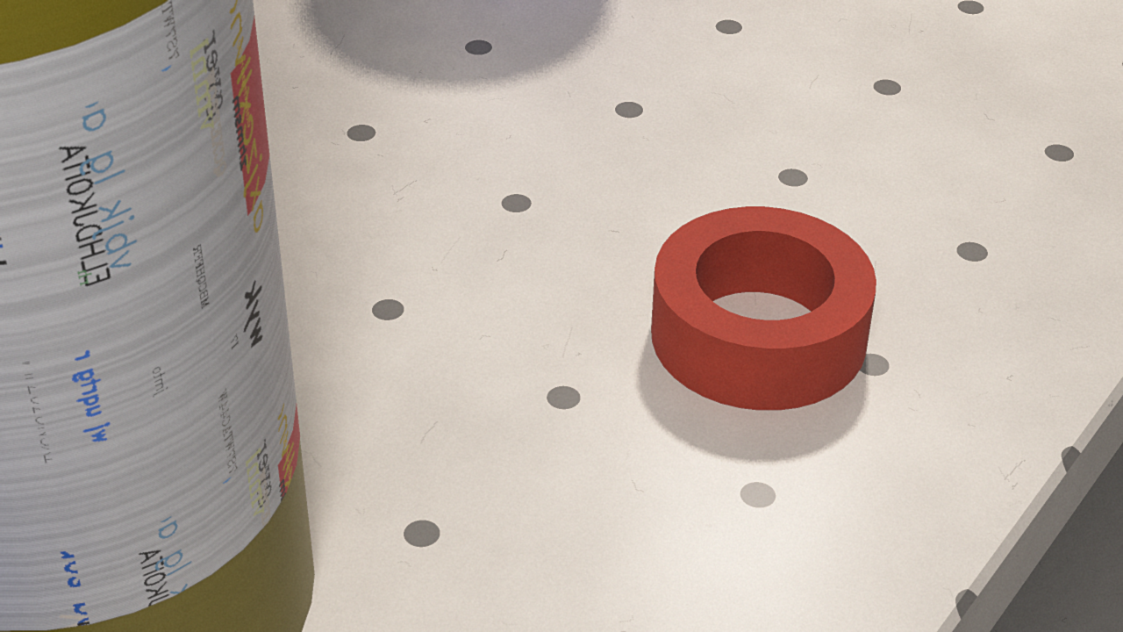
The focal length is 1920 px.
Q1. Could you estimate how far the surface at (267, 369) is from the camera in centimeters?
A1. About 33.7 centimeters.

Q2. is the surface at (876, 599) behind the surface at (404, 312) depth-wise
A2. No.

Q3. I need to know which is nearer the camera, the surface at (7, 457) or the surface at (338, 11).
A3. The surface at (7, 457).

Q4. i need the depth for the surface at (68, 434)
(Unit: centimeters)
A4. About 30.7 centimeters.

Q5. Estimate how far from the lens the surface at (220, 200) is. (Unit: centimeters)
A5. About 30.4 centimeters.

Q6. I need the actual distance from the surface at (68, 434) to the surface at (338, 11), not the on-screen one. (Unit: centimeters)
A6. About 27.5 centimeters.

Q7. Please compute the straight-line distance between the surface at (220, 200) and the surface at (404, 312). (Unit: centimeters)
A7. About 15.8 centimeters.

